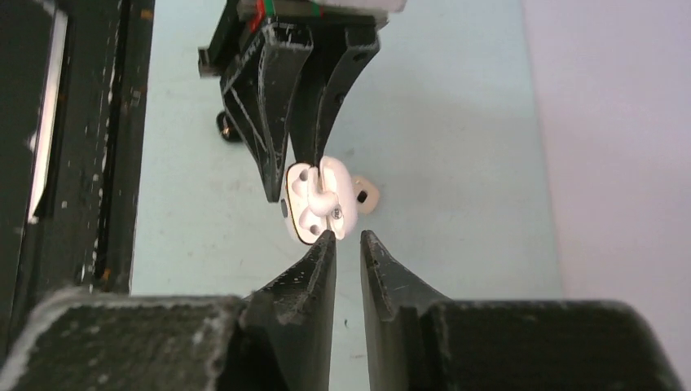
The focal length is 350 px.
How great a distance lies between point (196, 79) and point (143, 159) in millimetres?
122

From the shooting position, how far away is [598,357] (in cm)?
3.0

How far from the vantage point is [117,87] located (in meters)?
0.40

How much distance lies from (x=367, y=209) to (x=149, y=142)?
281 mm

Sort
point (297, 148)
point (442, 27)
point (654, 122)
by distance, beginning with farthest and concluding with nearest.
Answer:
point (442, 27)
point (654, 122)
point (297, 148)

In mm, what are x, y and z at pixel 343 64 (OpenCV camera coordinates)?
(-3, -68, 182)

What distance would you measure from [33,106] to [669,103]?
2.747 feet

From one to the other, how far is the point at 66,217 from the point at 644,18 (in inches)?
33.80

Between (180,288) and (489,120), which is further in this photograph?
(489,120)

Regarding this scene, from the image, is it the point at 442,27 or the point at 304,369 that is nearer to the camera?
the point at 304,369

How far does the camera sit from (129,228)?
0.38m

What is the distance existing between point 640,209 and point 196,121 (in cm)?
68.0

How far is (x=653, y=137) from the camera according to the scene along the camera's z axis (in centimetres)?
54.8

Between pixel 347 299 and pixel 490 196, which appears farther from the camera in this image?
pixel 490 196

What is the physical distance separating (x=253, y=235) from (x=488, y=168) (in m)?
0.43

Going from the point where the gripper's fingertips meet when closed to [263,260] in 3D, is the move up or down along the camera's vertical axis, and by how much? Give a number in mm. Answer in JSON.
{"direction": "down", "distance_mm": 62}

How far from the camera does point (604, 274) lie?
604 millimetres

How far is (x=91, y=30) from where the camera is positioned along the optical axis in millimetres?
400

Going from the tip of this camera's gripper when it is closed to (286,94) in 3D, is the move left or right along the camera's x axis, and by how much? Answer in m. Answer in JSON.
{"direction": "left", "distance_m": 0.032}

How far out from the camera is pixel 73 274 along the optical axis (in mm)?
350

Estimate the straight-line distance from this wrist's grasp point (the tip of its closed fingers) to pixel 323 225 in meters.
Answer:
0.07

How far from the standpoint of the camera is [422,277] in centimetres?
52.7

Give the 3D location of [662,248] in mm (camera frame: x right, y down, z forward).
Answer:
(481, 80, 532)

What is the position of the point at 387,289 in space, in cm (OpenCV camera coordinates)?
(0.9, 2.2, 8.4)

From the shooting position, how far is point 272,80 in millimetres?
175

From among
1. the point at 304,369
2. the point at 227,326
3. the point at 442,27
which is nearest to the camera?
the point at 227,326

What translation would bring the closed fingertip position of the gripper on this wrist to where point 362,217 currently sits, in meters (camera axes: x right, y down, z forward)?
(0.020, 0.012, 0.354)
